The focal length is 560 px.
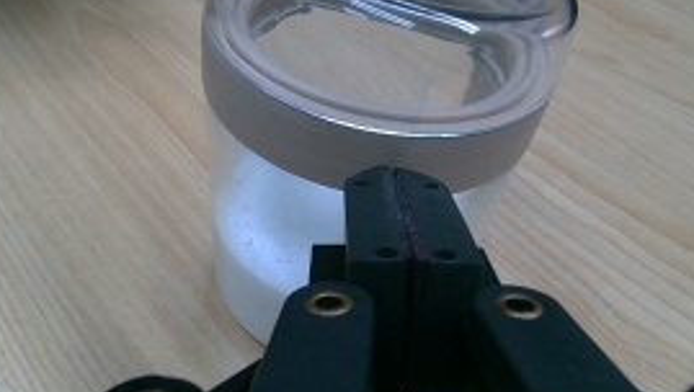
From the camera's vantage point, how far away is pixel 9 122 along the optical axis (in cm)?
21.4

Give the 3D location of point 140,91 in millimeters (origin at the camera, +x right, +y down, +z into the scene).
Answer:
(-89, -45, 239)

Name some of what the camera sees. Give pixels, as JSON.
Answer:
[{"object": "jar", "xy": [385, 81]}]

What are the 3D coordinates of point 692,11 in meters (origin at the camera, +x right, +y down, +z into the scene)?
(0.234, -0.125, 0.378)

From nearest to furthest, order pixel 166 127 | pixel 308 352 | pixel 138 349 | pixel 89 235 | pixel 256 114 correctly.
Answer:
pixel 308 352 → pixel 256 114 → pixel 138 349 → pixel 89 235 → pixel 166 127

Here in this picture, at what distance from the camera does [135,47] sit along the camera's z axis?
0.26 meters

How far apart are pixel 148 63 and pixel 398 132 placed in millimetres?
183

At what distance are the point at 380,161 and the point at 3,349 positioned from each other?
119 millimetres

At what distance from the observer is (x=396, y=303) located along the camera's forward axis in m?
0.08

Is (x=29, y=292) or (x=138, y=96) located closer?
(x=29, y=292)

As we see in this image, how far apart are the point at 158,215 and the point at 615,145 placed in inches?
8.00

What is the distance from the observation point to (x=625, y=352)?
0.18m

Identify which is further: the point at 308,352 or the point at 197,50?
the point at 197,50

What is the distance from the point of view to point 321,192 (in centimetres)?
12.3

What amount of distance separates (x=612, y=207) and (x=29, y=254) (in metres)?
0.22

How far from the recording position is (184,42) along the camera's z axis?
270mm

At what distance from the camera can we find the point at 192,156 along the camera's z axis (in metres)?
0.22

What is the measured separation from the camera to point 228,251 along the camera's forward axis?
160 millimetres
